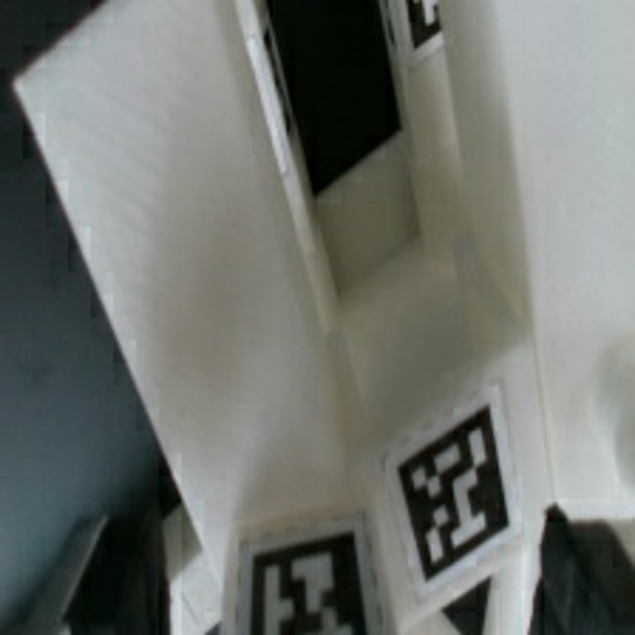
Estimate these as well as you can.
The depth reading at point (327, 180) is 0.182 m.
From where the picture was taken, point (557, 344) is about 0.093 m away.
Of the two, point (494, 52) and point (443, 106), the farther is point (443, 106).
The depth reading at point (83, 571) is 0.070 m.
